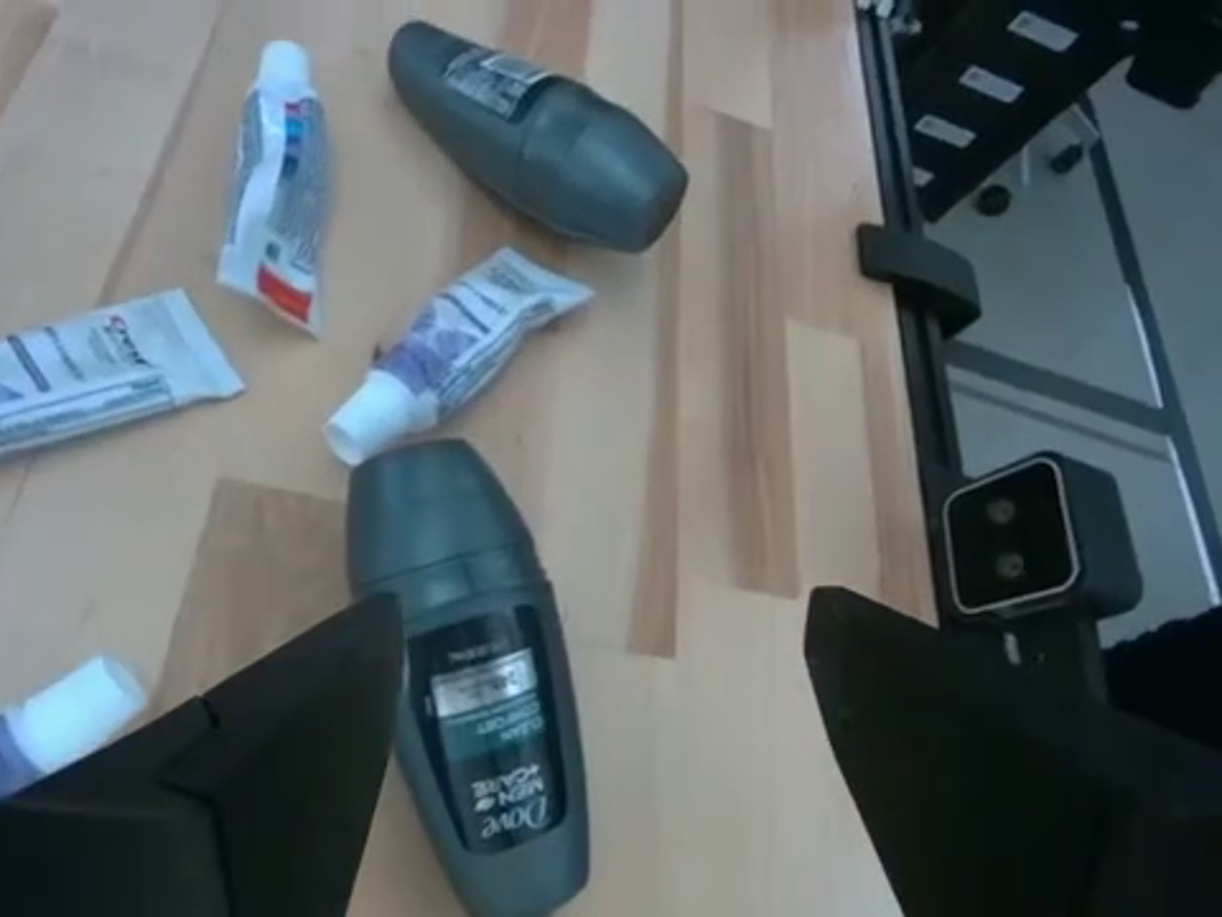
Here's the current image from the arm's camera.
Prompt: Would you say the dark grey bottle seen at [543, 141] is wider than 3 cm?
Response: yes

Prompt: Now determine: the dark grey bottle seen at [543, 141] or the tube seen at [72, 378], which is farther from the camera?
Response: dark grey bottle

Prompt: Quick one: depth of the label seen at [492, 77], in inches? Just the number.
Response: 10.6

